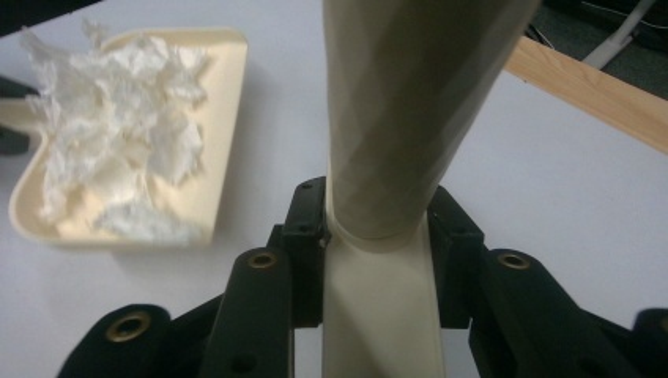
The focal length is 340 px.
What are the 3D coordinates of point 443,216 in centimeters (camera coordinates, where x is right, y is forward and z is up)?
(2.7, 8.3, -0.7)

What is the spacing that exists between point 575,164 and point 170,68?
29.7cm

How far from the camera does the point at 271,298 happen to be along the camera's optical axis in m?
0.061

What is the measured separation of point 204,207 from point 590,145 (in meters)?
0.285

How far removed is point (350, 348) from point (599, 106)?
14.41 inches

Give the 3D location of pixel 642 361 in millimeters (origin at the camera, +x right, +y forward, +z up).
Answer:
(51, 57, -29)

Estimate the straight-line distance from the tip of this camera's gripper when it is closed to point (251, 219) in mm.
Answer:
134

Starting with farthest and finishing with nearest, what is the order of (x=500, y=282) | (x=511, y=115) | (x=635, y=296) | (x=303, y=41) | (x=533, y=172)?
(x=303, y=41)
(x=511, y=115)
(x=533, y=172)
(x=635, y=296)
(x=500, y=282)

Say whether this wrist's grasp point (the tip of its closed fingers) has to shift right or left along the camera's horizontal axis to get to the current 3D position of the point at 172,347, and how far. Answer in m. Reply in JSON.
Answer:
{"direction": "left", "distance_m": 0.037}

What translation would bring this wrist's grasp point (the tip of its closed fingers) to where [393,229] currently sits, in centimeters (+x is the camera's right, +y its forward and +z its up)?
(0.4, -3.7, -0.2)

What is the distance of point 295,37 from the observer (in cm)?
34.0

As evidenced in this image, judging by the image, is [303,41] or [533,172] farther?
[303,41]

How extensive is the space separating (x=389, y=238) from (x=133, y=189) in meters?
0.154

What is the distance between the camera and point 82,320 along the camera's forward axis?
0.633ft

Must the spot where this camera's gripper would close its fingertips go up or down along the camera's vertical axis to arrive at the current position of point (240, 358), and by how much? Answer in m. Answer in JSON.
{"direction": "down", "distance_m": 0.018}

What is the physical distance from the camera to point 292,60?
1.052ft

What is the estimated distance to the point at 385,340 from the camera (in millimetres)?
71

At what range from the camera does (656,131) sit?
301mm

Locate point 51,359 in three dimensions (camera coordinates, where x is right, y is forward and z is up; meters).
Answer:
(-0.151, 0.182, -0.092)

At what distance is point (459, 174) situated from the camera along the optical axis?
0.820ft

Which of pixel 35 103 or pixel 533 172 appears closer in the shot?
pixel 35 103

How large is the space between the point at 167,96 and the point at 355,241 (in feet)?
0.606

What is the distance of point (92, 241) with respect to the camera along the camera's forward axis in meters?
0.168

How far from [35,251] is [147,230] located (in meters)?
0.113

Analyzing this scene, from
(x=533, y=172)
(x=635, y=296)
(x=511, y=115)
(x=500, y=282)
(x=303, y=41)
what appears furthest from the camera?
(x=303, y=41)

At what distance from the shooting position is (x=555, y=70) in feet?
1.136

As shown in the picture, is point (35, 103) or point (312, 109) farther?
point (312, 109)
